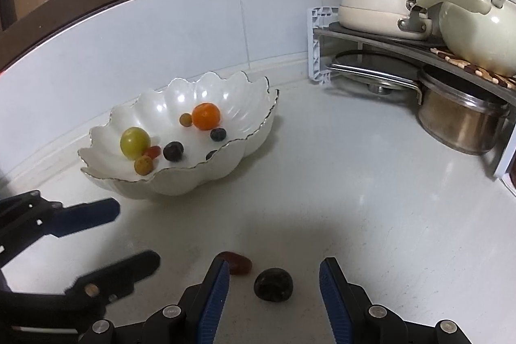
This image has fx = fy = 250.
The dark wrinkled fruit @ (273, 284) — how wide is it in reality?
About 2.9 centimetres

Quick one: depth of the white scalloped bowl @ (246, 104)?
About 35.5 centimetres

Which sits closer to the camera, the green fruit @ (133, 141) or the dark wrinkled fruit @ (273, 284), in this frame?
The dark wrinkled fruit

